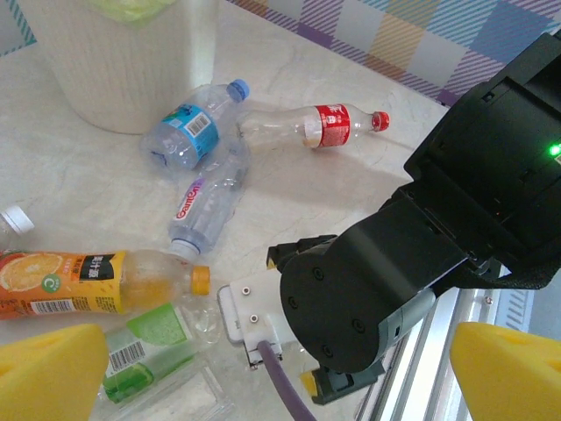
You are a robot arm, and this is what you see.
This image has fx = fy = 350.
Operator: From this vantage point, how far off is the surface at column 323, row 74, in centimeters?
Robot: 65.2 cm.
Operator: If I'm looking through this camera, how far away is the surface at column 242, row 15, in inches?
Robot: 28.8 in.
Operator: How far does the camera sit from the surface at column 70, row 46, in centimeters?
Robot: 37.5 cm.
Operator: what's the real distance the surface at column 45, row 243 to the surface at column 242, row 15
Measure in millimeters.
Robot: 603 mm.
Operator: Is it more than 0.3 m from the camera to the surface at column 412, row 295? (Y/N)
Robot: N.
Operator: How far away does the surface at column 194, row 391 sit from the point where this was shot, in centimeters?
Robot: 32.4 cm.
